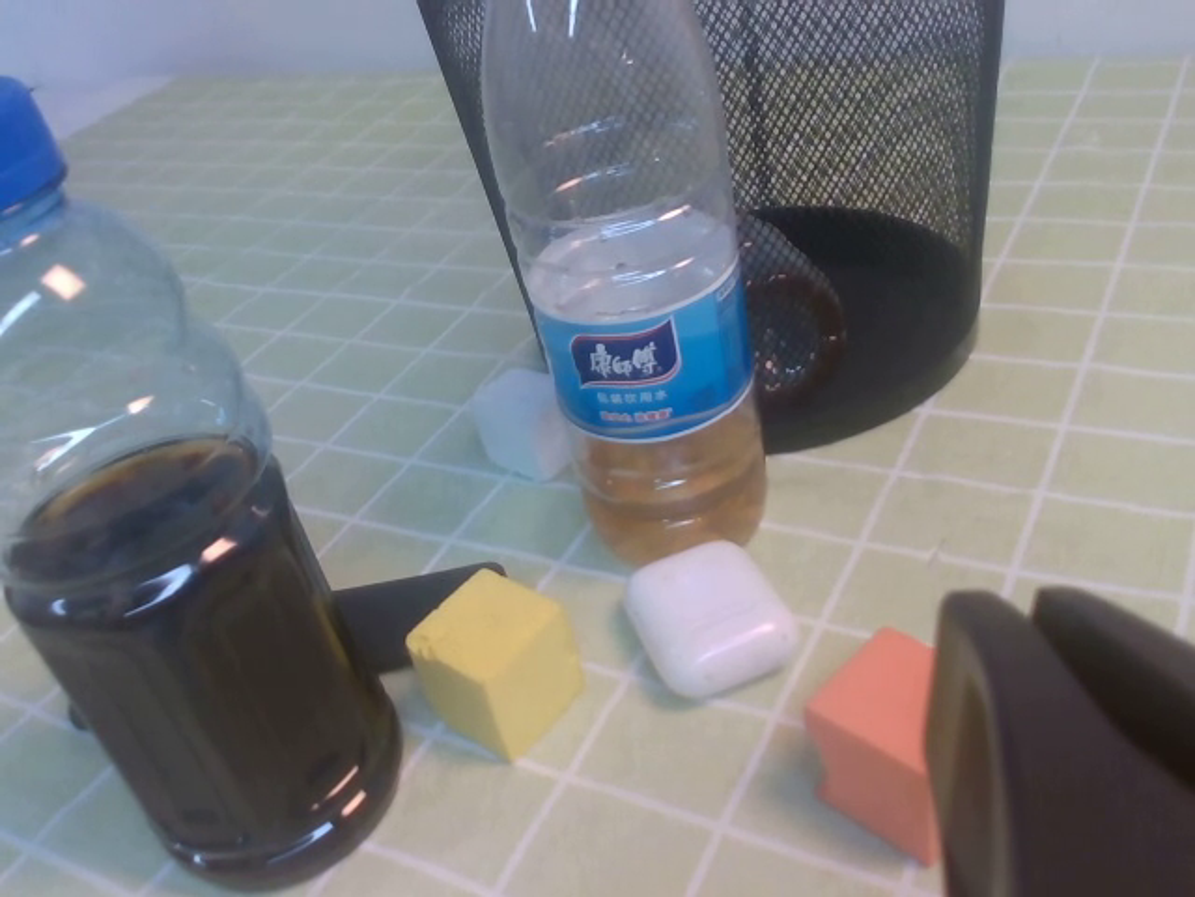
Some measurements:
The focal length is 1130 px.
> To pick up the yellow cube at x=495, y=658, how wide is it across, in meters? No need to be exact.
0.06 meters
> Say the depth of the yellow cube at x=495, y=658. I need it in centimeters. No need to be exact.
37 centimeters
